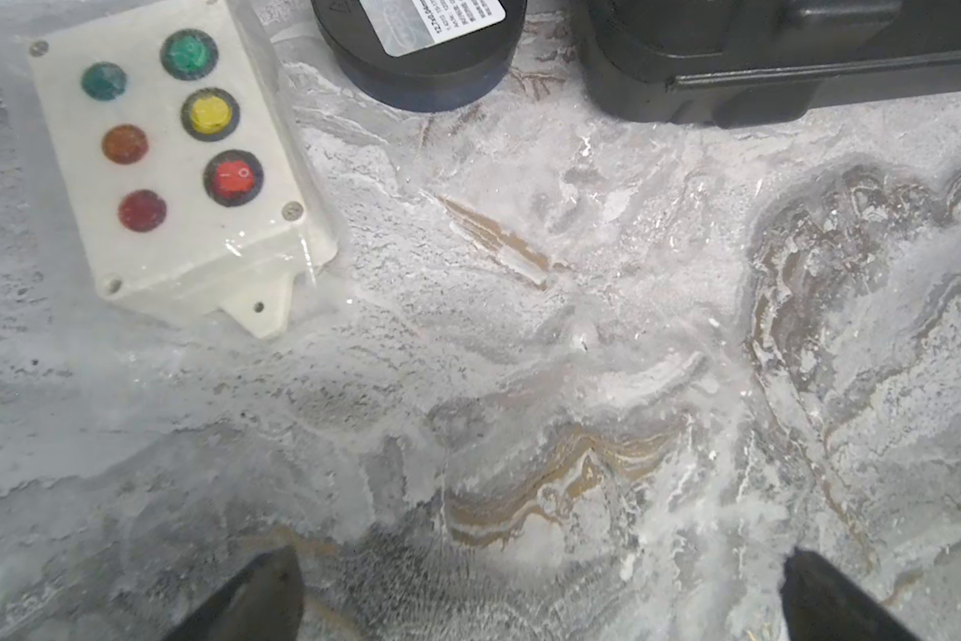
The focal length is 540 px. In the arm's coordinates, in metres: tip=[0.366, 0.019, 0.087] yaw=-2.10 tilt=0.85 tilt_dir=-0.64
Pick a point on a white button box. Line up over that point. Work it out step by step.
White button box: pixel (167, 145)
Spot straight below the gripper: (510, 551)
Error right in the image: about -0.104 m
Error up in the image: about 0.105 m
Image right, in the arm's axes = (cos(yaw), sin(yaw)) = (cos(-2.10), sin(-2.10)) = (-0.505, -0.863)
Image up, in the arm's axes = (-sin(yaw), cos(yaw)) = (0.863, -0.505)
Move = error right * image right + error up * image up = -0.104 * (-0.505, -0.863) + 0.105 * (0.863, -0.505) = (0.143, 0.037) m
New position = tip + move = (0.366, 0.019) + (0.143, 0.037) = (0.509, 0.056) m
Distance to move = sqrt(0.143^2 + 0.037^2) = 0.148 m
Lined up before moving (within 0.02 m)? 0.148 >= 0.02, so no
